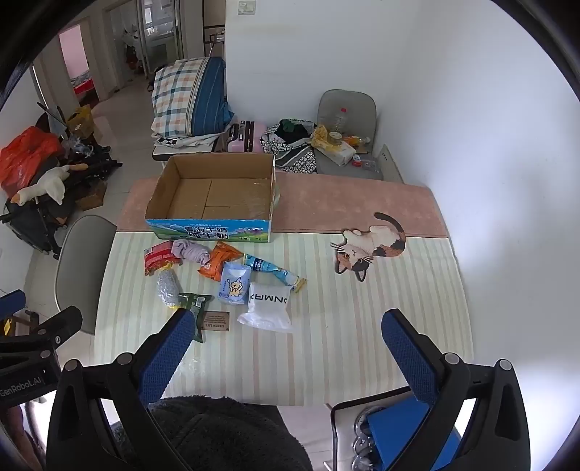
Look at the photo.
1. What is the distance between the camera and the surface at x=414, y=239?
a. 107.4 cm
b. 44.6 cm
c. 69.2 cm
c. 69.2 cm
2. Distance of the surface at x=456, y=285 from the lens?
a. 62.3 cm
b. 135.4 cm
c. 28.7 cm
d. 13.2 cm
a. 62.3 cm
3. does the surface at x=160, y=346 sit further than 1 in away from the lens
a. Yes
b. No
a. Yes
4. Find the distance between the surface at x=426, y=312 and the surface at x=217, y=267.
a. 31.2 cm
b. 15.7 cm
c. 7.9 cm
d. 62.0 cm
d. 62.0 cm
